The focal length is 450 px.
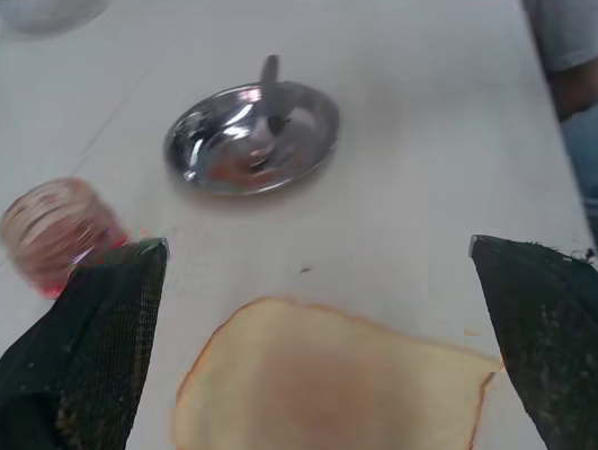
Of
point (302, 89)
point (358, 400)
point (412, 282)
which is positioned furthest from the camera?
point (302, 89)

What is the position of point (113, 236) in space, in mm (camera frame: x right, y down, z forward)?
(-108, 7, 254)

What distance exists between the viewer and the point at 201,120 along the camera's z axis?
1.268 ft

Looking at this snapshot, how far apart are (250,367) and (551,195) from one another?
0.233 m

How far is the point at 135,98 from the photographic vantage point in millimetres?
478

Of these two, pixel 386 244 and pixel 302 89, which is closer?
pixel 386 244

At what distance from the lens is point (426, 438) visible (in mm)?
212

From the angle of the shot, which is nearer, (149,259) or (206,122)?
(149,259)

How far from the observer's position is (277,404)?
0.748 feet

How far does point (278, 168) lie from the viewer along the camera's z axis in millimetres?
350

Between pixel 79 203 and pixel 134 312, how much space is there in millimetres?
187

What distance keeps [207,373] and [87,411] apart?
7.18 inches

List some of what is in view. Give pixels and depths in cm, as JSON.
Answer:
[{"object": "bread slice", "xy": [330, 400], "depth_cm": 22.6}]

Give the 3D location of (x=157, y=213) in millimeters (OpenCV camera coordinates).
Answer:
(-112, -9, 349)

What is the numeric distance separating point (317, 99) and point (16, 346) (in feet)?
1.094

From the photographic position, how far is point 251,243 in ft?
1.031

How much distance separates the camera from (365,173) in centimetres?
34.8

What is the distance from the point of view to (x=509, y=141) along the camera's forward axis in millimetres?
352
